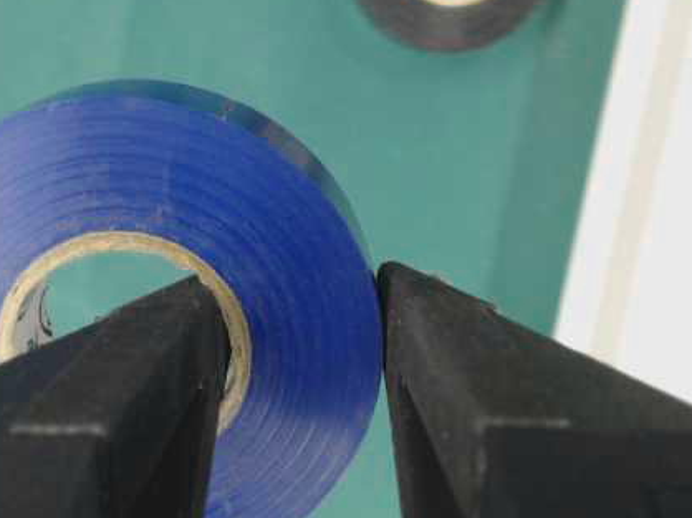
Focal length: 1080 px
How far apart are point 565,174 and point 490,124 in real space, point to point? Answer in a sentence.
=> The distance separating point 565,174 and point 490,124 is roughly 32 mm.
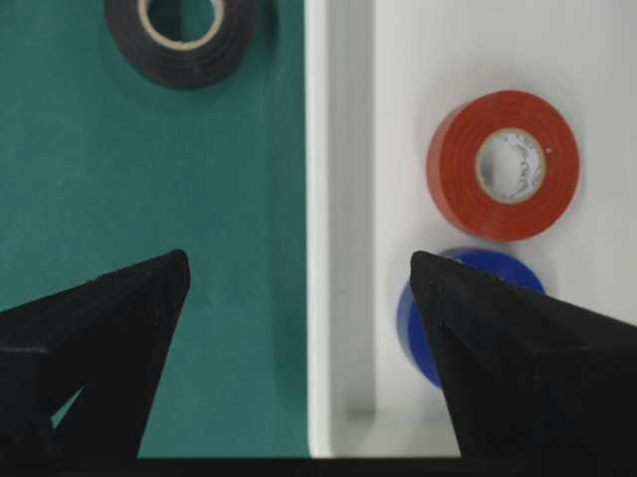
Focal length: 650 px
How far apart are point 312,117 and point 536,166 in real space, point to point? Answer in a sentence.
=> The distance separating point 312,117 and point 536,166 is roughly 120 mm.
